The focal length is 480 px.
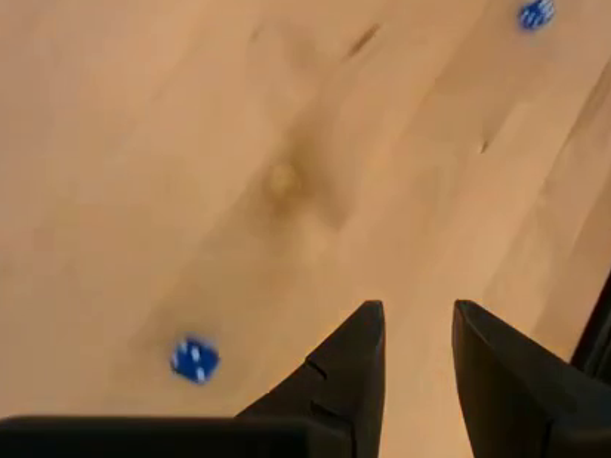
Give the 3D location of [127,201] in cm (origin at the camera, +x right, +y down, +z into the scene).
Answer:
(-6.3, -1.0, 18.1)

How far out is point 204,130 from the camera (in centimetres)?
19.1

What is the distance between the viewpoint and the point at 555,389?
0.062m

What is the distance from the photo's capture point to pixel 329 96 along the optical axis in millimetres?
213

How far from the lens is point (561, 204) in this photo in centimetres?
28.1

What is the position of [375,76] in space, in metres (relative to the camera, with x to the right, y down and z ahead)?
(0.033, -0.071, 0.222)

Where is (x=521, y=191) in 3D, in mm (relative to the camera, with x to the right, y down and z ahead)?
(126, -22, 266)

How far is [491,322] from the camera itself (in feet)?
0.290

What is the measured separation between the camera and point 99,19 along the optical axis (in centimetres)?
17.6

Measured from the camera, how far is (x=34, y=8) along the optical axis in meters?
0.168

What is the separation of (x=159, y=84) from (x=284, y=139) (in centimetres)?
5.2

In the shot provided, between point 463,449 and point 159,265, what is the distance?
19.0cm

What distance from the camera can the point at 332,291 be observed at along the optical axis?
216 mm

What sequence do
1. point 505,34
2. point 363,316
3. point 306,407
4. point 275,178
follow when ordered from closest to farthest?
point 306,407, point 363,316, point 275,178, point 505,34

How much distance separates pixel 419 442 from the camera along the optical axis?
239 mm

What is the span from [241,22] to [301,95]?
0.118 ft

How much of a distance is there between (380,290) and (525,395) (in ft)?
0.542

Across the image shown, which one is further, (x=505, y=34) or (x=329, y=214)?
(x=505, y=34)

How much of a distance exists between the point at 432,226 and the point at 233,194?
0.103 m

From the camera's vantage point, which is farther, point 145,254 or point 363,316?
point 145,254

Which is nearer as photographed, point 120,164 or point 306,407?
point 306,407

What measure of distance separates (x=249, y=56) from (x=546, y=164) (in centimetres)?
18.7

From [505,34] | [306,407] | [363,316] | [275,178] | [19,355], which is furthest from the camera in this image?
[505,34]
